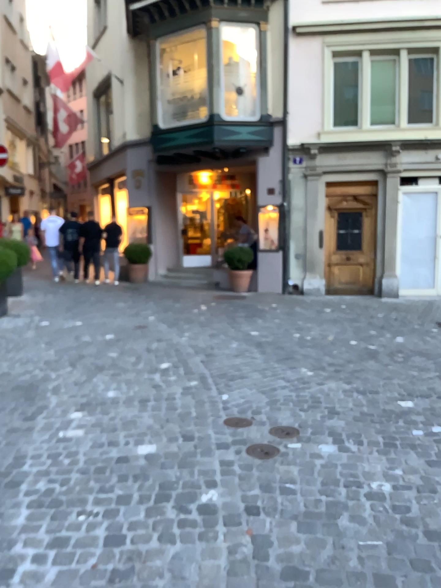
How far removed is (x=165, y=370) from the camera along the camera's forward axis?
185 inches

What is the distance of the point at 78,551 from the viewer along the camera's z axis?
2.04 meters

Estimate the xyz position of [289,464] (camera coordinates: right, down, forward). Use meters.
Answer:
(0.39, 0.97, 2.75)

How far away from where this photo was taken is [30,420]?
11.3 ft

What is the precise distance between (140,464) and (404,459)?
1.47 meters

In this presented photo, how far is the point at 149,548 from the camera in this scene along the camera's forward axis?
204 centimetres

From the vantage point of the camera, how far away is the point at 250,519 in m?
2.23

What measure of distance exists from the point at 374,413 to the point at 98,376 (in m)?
2.41

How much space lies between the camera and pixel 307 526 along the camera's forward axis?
2.17m

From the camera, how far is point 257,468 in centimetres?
271

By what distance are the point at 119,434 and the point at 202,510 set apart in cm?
106

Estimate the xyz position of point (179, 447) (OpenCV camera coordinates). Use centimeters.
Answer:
(-24, 96, 298)

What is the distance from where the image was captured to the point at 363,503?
92.0 inches

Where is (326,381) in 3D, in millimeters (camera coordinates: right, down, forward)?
(910, 800, 4246)

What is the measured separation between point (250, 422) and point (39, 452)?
1348mm

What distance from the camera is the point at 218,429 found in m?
3.26
